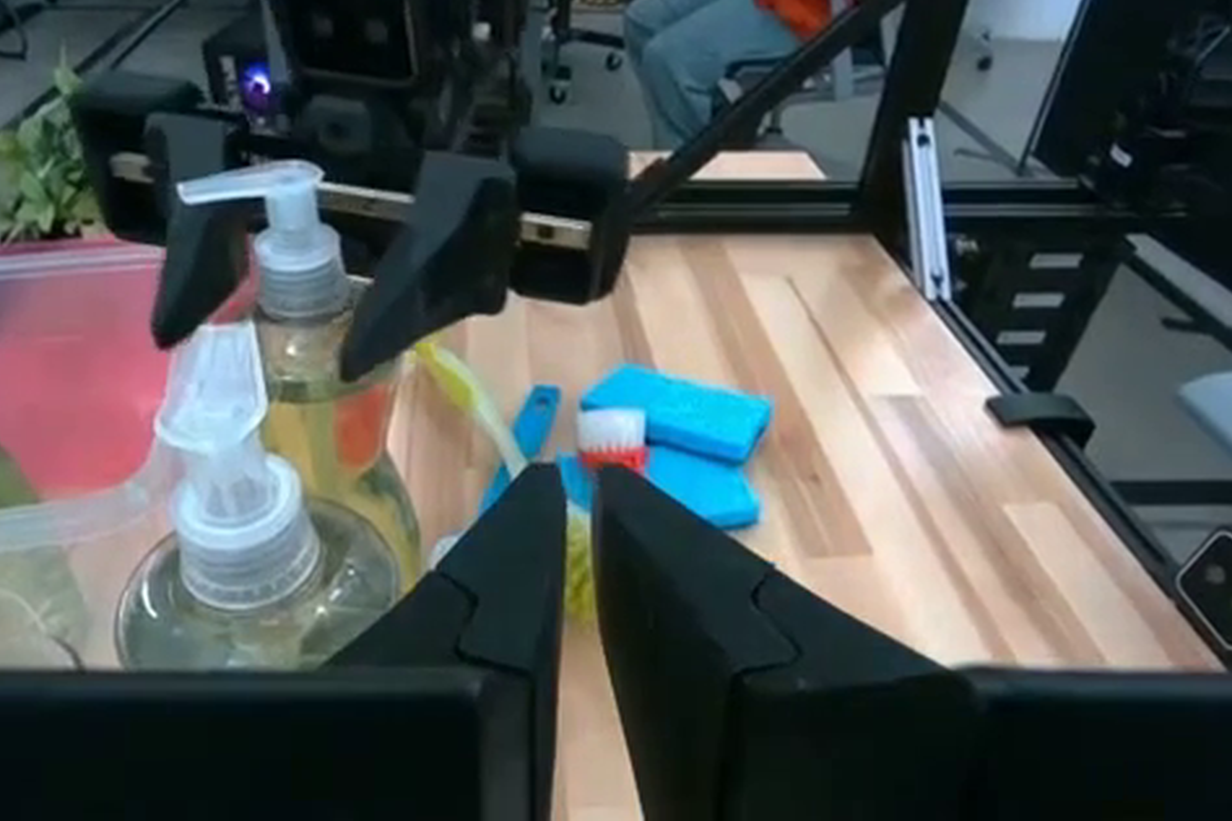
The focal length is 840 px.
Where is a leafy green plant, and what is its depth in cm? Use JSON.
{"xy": [45, 206], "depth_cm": 54.3}
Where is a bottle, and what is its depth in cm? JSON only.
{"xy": [271, 578], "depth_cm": 16.5}
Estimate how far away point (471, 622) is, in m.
0.07
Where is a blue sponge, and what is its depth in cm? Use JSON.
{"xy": [703, 419], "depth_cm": 46.9}
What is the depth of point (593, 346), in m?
0.57
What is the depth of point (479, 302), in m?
0.28
